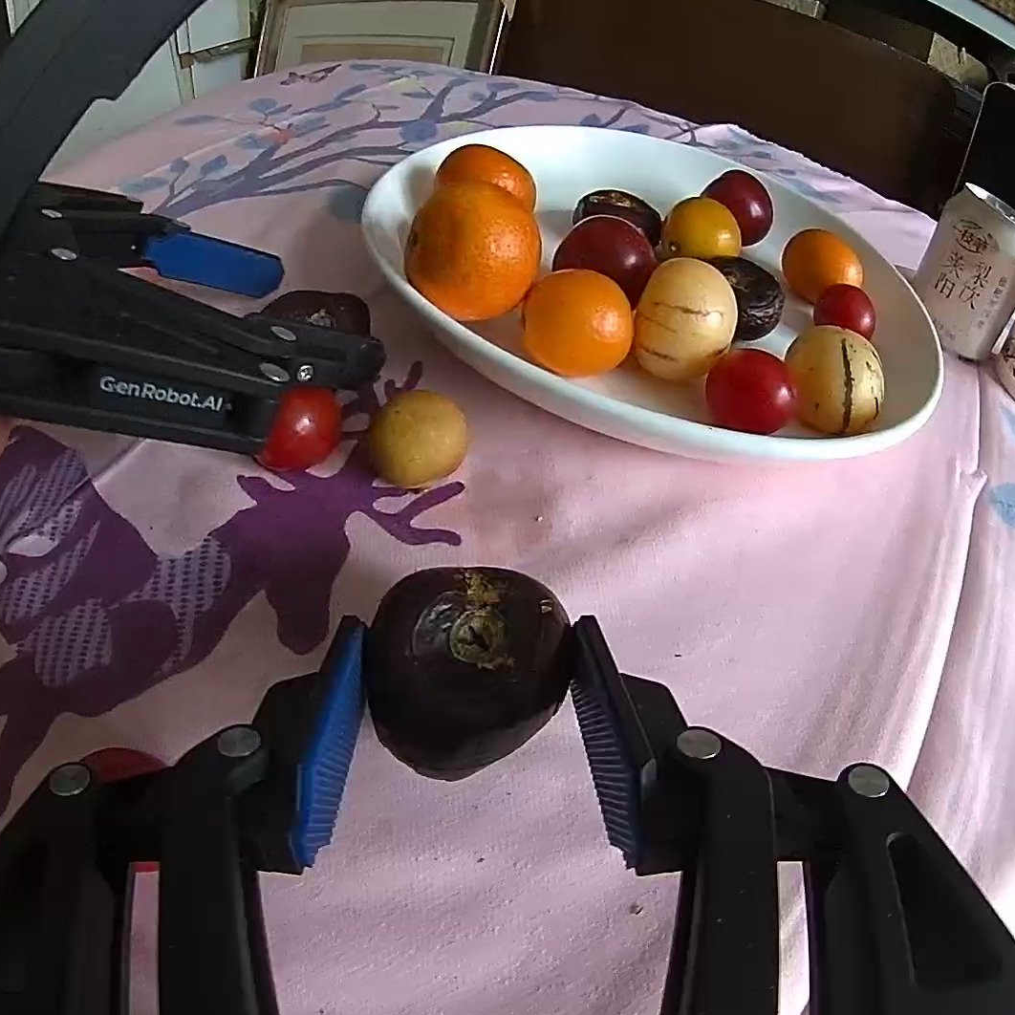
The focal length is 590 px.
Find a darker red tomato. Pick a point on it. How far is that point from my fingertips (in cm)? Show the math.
Where the fingertips would meet: at (476, 645), depth ~ 12.9 cm
Darker red tomato: at (305, 429), depth ~ 15.8 cm
Ahead = object depth - fingertip depth = 15.8 - 12.9 = 2.9 cm
Right of the fingertips ~ -4.7 cm
Down from the fingertips ~ -5.1 cm
Total distance = sqrt(ahead**2 + right**2 + down**2) = sqrt(2.9**2 + (-4.7)**2 + (-5.1)**2) = 7.5 cm
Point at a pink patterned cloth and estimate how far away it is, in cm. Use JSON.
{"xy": [963, 606], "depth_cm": 14.5}
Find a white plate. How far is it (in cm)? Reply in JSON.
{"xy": [571, 161], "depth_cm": 29.3}
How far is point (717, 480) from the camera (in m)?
0.177
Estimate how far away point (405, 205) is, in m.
0.236
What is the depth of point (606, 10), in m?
0.791
